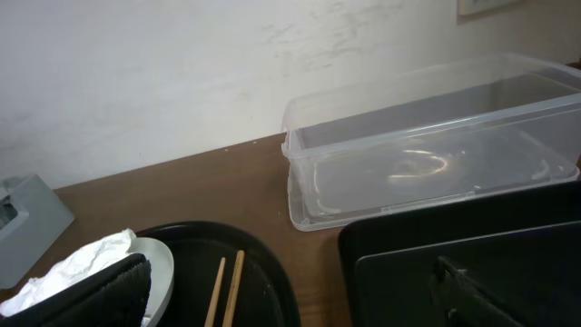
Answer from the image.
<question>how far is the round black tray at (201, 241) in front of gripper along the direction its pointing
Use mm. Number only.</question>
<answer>230</answer>
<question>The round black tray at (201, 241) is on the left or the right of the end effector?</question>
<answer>left</answer>
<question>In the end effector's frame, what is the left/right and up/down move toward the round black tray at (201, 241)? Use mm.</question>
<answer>113 to the left / 178 down</answer>
